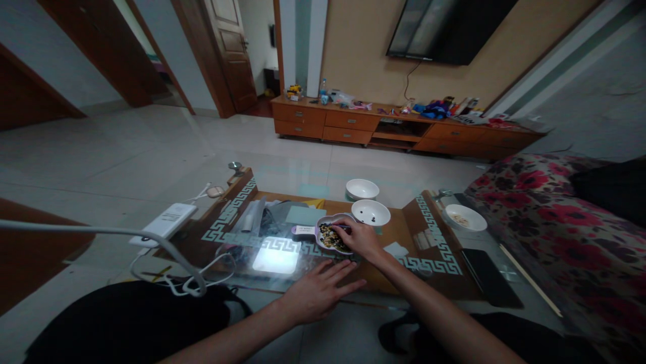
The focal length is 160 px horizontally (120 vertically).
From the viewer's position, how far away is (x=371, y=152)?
190.3 cm

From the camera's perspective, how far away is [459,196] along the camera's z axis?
4.298 ft

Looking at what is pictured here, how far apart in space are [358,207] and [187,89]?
2821mm

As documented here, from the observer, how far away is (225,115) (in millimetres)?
2276

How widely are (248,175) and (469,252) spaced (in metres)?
0.903

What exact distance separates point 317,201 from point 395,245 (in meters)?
0.498

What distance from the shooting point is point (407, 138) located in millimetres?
1760

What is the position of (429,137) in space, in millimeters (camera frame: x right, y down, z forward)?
(1179, -644, 1692)

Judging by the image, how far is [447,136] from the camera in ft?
5.449

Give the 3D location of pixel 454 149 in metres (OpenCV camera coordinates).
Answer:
(1.555, -0.512, 1.819)

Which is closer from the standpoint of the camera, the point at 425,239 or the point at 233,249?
the point at 233,249

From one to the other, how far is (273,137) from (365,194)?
1920 millimetres

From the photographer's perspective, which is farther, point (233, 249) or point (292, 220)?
point (233, 249)

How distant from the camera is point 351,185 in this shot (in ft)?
1.906

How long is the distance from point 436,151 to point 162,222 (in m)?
2.381

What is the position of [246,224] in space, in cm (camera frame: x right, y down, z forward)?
(-36.3, 27.6, 77.3)

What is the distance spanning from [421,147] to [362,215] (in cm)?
178.8

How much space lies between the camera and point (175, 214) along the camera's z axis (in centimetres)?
43.7

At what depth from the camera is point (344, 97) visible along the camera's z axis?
1541 millimetres

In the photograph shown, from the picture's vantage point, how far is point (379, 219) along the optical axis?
1.649 ft

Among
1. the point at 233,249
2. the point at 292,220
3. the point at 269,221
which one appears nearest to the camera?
the point at 292,220

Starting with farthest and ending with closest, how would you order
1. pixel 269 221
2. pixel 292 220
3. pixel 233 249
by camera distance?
pixel 269 221 → pixel 233 249 → pixel 292 220
